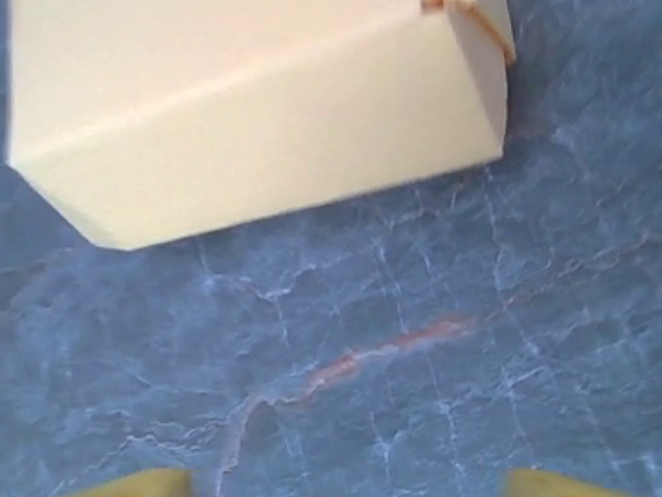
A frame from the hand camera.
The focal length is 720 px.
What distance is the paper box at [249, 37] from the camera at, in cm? approximately 17.4 cm
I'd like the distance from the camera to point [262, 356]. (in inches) approximately 8.7 in
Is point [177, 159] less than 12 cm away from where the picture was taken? no
